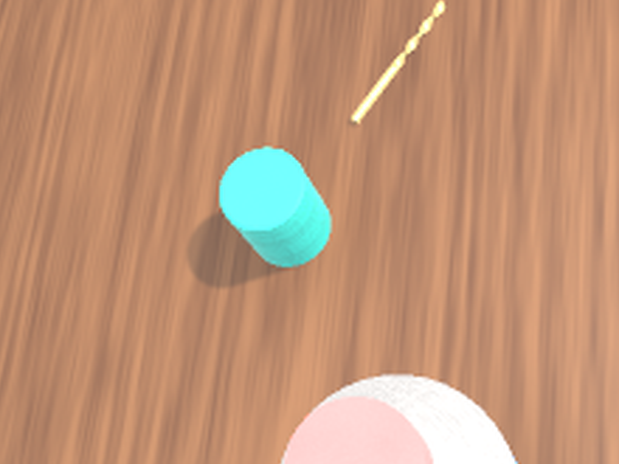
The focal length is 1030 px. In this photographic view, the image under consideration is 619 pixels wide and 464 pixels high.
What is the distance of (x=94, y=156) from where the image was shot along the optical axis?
0.44 metres

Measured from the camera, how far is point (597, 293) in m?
0.36

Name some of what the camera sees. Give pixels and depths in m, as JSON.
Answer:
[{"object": "cylinder", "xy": [274, 206], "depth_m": 0.360}]

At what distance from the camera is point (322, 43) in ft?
1.40

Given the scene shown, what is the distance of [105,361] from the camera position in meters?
0.40

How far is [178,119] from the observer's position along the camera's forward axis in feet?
1.42

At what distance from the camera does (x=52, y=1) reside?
47.4 cm
